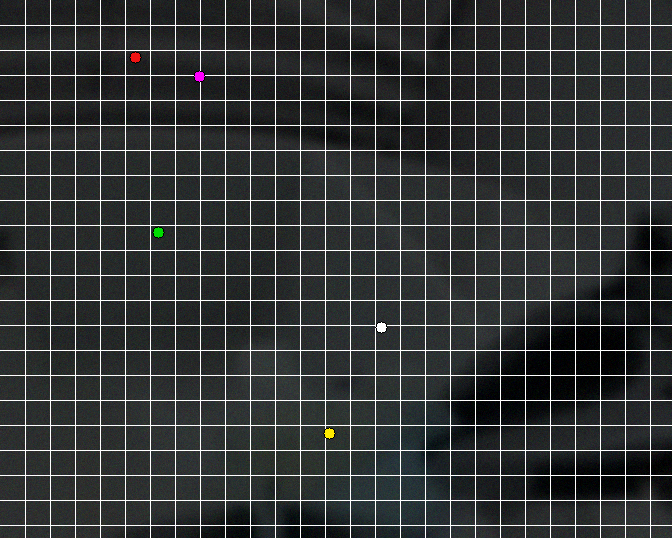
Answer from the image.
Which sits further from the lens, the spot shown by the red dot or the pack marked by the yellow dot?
The spot shown by the red dot, by depth.
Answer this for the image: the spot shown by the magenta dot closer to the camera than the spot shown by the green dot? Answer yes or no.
No.
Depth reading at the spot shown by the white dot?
Looks like 26.6 cm.
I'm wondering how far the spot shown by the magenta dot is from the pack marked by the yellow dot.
Just about 96.2 cm.
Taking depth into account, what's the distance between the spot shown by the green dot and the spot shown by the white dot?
Approximately 22.6 cm.
